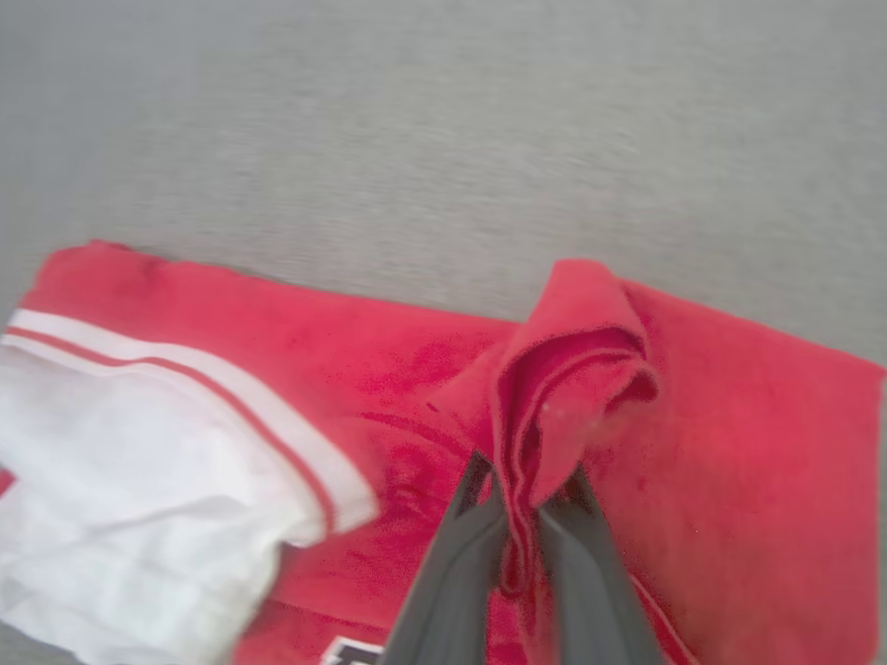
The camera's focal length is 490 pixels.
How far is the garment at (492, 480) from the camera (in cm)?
16.7
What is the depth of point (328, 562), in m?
0.165
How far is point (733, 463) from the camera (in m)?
0.163
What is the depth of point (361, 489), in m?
0.155
